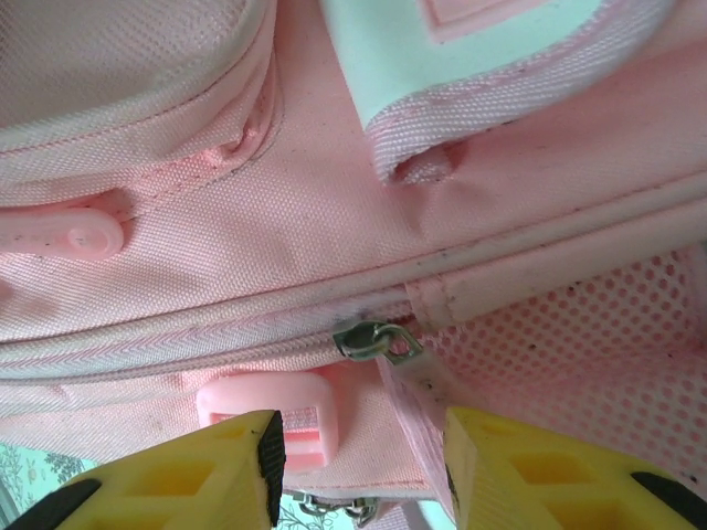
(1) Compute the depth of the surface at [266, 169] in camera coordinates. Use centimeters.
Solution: 10.2 centimeters
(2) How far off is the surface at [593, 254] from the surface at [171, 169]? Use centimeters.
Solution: 9.8 centimeters
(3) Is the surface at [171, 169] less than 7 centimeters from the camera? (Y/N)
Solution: N
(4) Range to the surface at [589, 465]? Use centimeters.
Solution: 6.5 centimeters
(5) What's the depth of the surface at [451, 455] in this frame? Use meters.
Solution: 0.088 meters
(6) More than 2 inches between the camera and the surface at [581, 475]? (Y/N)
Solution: Y
